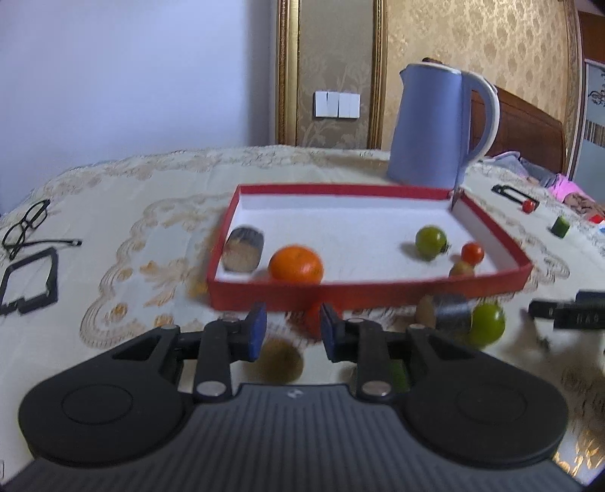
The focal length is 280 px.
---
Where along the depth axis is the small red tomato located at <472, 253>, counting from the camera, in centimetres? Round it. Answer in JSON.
{"value_cm": 26}

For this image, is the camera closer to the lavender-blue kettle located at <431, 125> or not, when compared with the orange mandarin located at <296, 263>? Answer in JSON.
{"value": false}

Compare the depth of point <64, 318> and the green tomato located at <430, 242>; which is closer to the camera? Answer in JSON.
{"value": "point <64, 318>"}

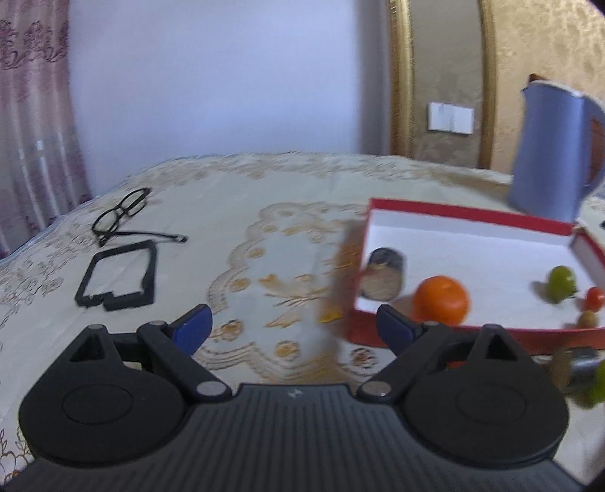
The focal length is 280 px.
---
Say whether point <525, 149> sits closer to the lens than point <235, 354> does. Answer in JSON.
{"value": false}

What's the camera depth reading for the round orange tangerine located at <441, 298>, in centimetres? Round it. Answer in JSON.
{"value_cm": 17}

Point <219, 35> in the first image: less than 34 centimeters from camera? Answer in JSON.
{"value": false}

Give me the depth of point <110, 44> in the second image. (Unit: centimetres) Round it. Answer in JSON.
{"value_cm": 71}

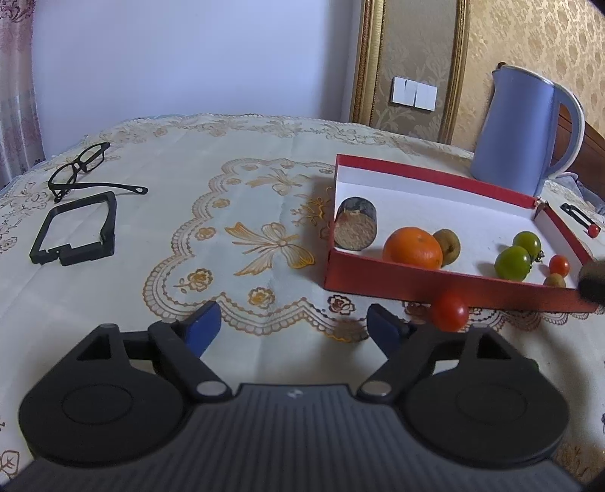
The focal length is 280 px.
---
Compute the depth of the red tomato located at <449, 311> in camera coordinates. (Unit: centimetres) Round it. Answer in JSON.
{"value_cm": 15}

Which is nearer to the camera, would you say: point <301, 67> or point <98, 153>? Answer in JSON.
{"value": "point <98, 153>"}

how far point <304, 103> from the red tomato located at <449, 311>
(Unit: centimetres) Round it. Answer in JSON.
{"value_cm": 88}

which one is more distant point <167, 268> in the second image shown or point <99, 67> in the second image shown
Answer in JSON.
{"value": "point <99, 67> in the second image shown"}

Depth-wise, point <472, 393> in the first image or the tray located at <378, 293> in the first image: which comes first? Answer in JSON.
{"value": "point <472, 393> in the first image"}

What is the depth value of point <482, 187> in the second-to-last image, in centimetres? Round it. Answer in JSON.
{"value_cm": 45}

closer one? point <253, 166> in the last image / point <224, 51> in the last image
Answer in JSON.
{"value": "point <253, 166> in the last image"}

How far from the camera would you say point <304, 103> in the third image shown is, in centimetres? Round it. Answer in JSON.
{"value_cm": 87}

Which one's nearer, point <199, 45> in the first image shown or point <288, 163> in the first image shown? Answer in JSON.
{"value": "point <288, 163> in the first image shown"}

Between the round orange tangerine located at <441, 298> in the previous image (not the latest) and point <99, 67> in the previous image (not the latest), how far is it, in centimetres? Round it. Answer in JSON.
{"value_cm": 127}

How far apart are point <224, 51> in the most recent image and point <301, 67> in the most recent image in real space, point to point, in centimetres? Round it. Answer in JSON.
{"value_cm": 26}

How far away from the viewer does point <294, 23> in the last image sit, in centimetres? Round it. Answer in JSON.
{"value_cm": 71}

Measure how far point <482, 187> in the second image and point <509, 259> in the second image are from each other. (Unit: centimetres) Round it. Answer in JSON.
{"value_cm": 27}

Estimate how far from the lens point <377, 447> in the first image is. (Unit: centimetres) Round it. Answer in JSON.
{"value_cm": 4}

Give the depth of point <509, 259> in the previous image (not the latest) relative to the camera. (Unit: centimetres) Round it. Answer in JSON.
{"value_cm": 25}

